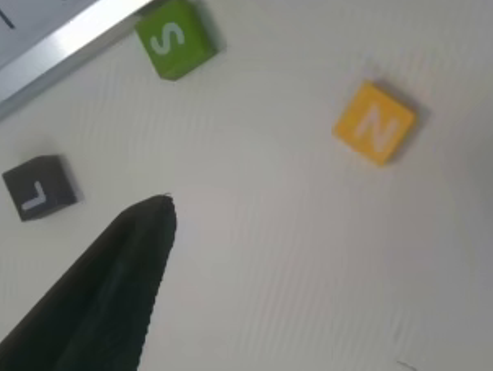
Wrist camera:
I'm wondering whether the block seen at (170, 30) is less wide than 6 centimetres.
Yes

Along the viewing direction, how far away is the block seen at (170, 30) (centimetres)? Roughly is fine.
About 26 centimetres

